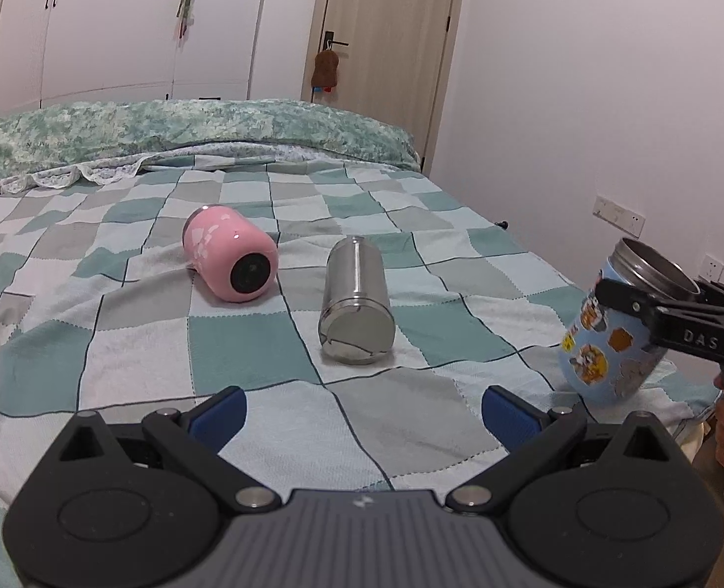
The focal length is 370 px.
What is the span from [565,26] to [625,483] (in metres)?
1.981

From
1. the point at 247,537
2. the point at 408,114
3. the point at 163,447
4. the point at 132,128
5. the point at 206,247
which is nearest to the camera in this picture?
the point at 247,537

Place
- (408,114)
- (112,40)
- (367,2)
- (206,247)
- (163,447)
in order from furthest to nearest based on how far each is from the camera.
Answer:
1. (408,114)
2. (367,2)
3. (112,40)
4. (206,247)
5. (163,447)

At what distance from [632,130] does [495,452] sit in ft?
4.896

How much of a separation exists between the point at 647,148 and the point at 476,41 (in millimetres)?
1307

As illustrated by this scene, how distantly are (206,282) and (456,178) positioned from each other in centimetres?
211.2

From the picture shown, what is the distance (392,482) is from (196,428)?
15.0 centimetres

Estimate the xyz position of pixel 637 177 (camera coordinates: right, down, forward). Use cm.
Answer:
(107.1, -46.1, 110.0)

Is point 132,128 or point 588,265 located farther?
point 588,265

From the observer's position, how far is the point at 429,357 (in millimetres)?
328

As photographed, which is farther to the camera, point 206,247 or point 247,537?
point 206,247

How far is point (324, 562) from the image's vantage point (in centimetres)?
4.5

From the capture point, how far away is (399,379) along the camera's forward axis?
0.977 ft

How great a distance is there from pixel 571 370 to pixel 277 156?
810mm

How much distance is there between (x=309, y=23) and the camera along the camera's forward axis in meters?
1.647

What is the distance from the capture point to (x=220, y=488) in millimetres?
62

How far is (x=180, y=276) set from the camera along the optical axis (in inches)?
15.21

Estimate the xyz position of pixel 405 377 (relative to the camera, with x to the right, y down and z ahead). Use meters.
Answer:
(0.036, 0.069, 0.300)

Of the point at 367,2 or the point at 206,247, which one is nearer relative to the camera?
the point at 206,247

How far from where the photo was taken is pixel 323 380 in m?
0.287

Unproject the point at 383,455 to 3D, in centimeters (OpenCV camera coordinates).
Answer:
(1.4, 10.7, 22.9)

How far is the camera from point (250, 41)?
1.603 meters

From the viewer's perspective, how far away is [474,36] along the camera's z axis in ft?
5.906
